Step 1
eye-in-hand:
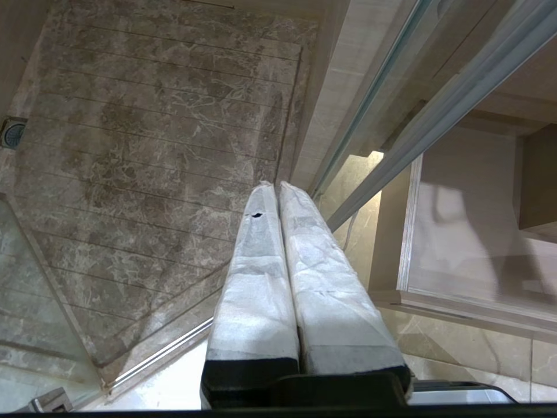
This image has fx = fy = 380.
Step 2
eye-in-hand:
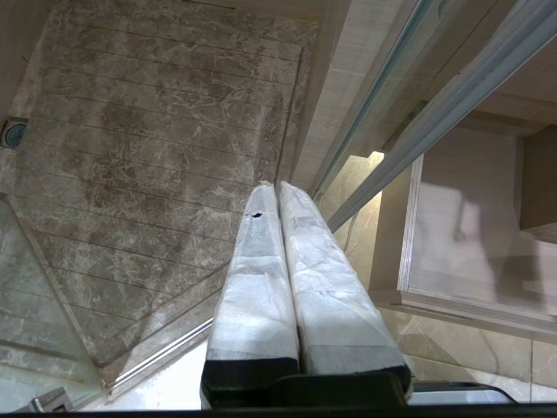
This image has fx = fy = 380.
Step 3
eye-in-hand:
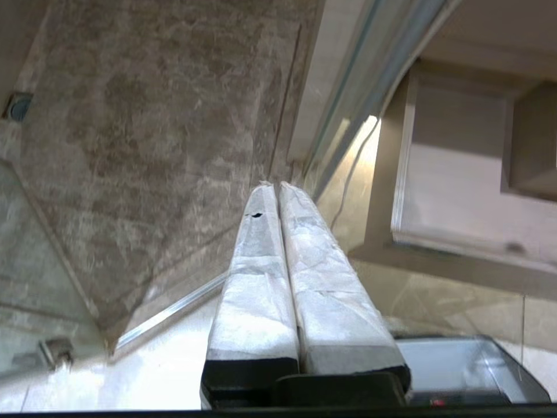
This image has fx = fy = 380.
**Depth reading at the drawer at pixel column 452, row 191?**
75.1 cm.

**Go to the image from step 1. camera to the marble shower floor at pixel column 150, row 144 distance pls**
93.7 cm.

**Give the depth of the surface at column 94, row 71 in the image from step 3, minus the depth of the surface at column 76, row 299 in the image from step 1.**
17.4 cm.

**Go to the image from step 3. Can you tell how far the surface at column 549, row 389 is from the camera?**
92.2 cm.

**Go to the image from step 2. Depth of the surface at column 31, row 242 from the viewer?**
83.0 cm.

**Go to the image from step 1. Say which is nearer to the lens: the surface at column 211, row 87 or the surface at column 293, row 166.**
The surface at column 293, row 166.

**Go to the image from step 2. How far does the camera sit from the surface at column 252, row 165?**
95.4 cm.

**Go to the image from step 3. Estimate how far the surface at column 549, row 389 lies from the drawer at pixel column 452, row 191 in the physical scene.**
56.4 cm.

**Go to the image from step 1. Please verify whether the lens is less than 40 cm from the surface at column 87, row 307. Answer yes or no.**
No.

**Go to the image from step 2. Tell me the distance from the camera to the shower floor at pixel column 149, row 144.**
93.7 cm.

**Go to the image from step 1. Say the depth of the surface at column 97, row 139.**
92.5 cm.

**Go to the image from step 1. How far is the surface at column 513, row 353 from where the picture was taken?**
92.8 cm.

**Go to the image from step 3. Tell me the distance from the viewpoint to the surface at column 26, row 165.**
88.2 cm.

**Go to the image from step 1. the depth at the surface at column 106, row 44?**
100.9 cm.

